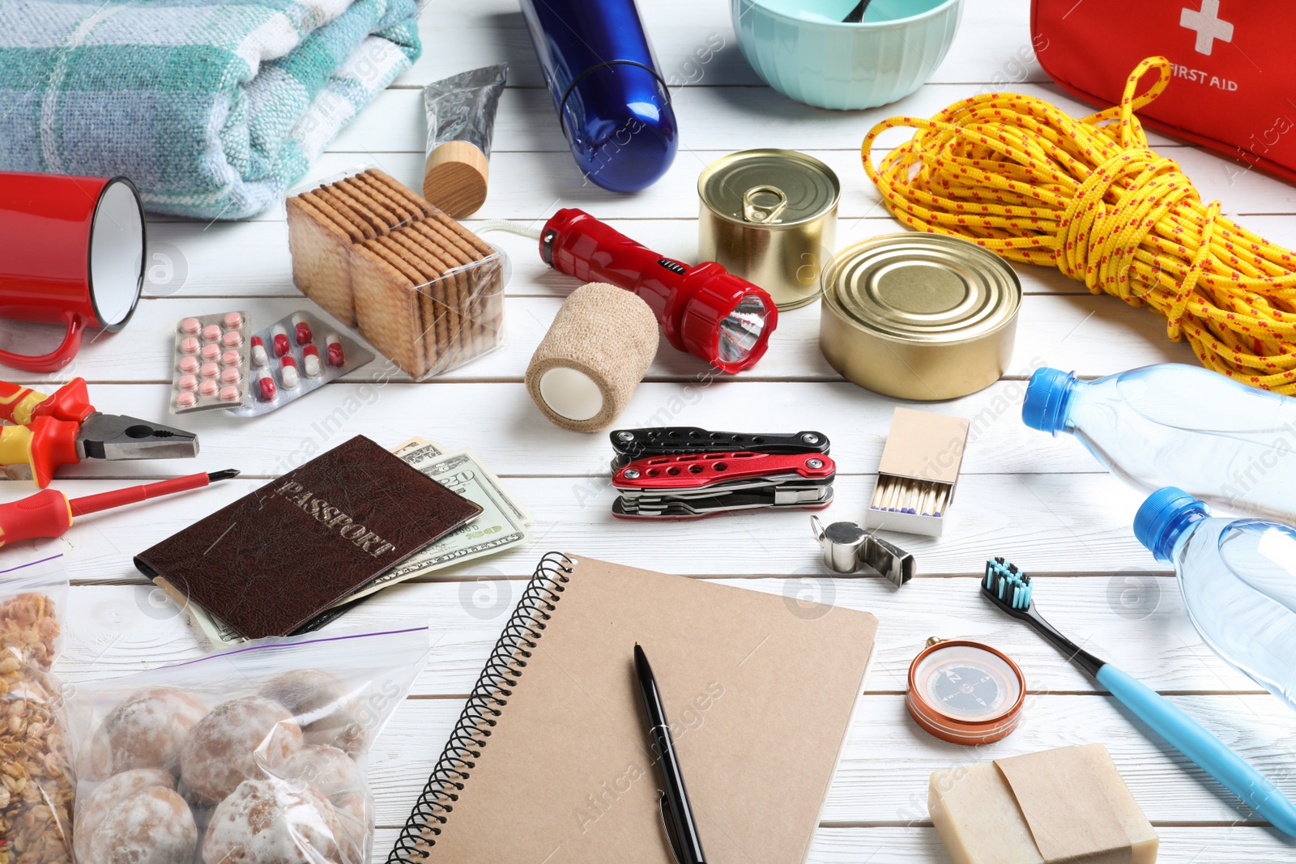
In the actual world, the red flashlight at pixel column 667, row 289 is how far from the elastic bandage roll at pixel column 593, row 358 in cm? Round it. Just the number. 8
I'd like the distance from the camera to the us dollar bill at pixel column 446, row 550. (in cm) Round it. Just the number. 76
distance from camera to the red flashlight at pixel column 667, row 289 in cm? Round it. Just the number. 85
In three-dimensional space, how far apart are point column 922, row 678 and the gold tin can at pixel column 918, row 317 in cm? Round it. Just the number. 20
